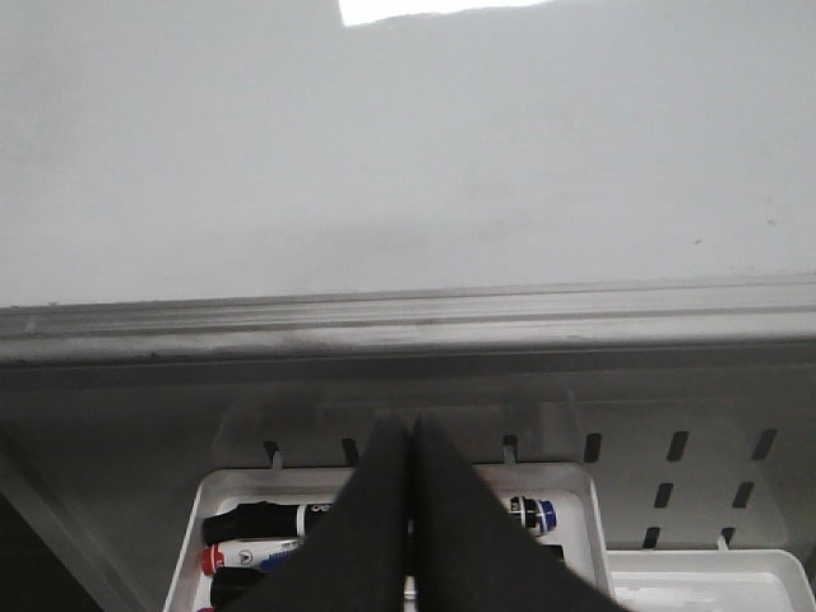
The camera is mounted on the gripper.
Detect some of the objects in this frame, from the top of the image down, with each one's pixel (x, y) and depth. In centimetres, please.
1. white plastic tray: [569, 487], 31.0 cm
2. white plastic tray: [770, 580], 34.6 cm

